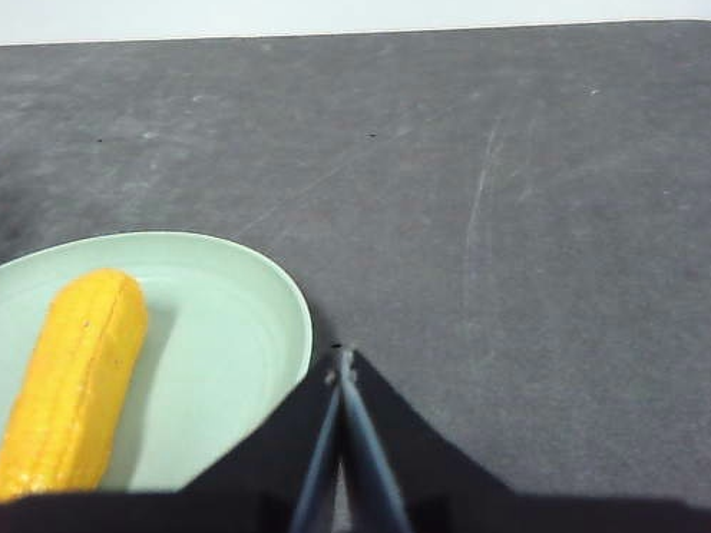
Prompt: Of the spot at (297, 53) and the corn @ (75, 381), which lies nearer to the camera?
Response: the corn @ (75, 381)

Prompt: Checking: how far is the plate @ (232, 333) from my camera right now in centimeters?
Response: 32.0 cm

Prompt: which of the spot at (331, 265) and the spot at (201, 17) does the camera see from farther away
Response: the spot at (201, 17)

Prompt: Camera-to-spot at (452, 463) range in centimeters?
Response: 8.8 cm

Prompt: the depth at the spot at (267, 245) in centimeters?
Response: 39.1 cm

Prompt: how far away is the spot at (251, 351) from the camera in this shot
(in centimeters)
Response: 30.7 cm

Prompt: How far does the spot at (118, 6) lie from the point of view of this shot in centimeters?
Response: 74.5 cm

